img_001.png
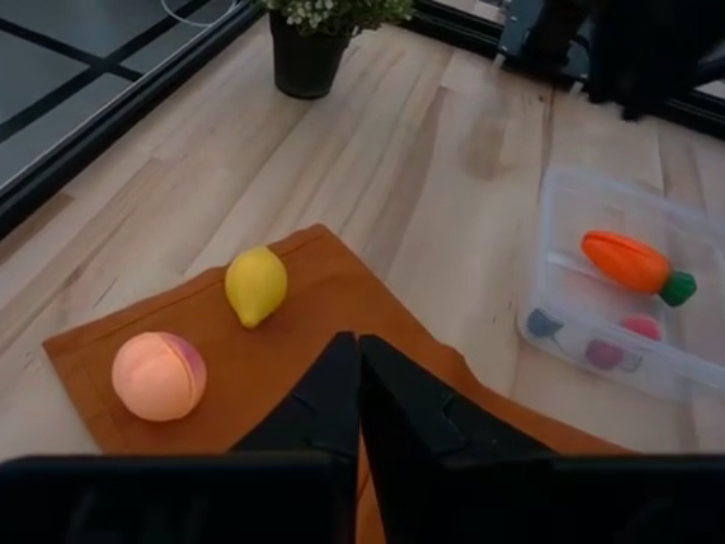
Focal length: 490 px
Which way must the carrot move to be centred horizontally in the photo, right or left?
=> left
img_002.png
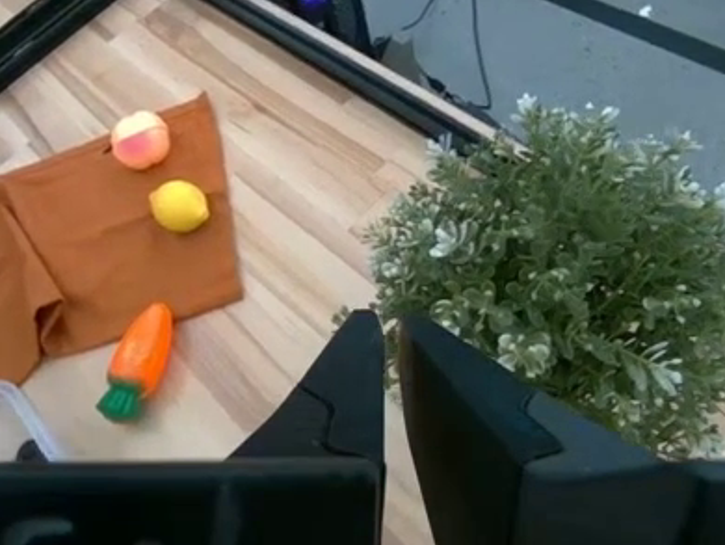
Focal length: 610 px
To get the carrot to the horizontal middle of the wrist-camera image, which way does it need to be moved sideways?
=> right
